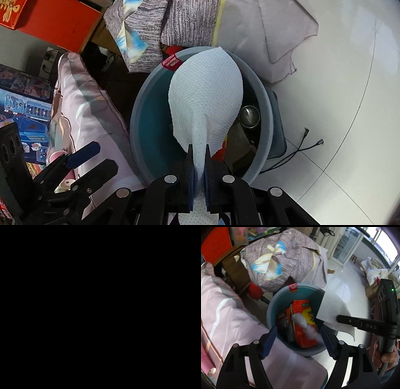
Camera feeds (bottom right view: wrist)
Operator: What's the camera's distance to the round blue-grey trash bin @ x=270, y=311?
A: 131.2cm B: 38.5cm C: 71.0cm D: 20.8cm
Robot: D: 20.8cm
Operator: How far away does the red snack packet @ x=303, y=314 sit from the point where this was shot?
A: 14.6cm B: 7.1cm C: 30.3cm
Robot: C: 30.3cm
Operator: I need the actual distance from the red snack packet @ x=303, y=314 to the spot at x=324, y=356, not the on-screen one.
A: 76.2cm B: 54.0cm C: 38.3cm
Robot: B: 54.0cm
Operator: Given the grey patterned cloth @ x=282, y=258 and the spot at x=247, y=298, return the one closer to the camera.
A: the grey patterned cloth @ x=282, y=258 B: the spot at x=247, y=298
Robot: A: the grey patterned cloth @ x=282, y=258
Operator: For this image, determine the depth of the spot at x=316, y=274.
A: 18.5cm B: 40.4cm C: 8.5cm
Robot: B: 40.4cm
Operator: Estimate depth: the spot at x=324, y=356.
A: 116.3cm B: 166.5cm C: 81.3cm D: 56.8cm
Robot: D: 56.8cm
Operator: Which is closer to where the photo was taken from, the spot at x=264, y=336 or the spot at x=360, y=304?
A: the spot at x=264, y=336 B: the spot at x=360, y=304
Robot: A: the spot at x=264, y=336
